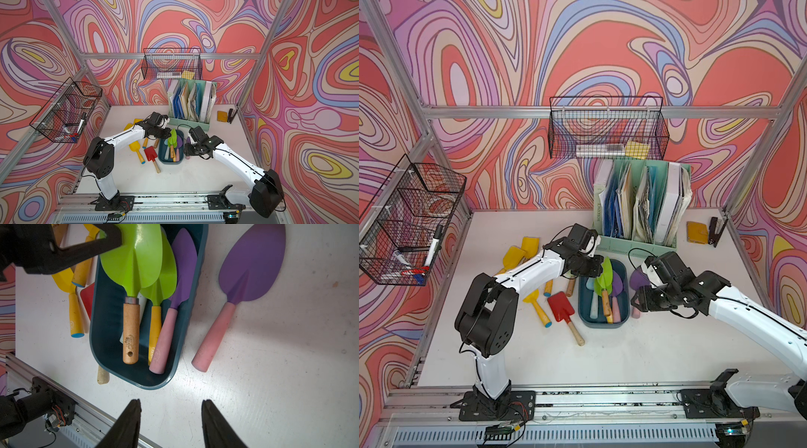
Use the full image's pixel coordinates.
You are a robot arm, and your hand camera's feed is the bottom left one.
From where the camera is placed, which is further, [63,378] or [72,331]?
[63,378]

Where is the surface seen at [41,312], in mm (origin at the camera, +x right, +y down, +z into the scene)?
(-404, -68, 383)

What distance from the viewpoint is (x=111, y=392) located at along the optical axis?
0.300 meters

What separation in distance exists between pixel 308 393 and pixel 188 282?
226 millimetres

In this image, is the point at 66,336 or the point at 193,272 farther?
the point at 66,336

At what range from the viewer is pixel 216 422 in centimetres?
6.9

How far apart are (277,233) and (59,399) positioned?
580 millimetres

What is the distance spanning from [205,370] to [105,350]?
0.182 metres

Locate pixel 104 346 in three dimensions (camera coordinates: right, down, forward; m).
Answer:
(-0.129, 0.019, 0.235)

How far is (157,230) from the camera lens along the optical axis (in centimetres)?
15.3

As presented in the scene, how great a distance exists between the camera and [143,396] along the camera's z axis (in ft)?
0.879

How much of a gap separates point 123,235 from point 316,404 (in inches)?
12.76

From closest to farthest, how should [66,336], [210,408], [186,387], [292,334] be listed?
[210,408] → [292,334] → [186,387] → [66,336]

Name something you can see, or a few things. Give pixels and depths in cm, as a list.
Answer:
- lime-green shovel [136,258]: 16.7 cm
- purple shovel [250,268]: 18.1 cm

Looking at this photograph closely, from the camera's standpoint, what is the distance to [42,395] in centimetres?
35.6

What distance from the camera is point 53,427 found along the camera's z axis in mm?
351

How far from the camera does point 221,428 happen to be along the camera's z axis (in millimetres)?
65

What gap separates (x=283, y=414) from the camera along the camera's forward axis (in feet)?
0.599
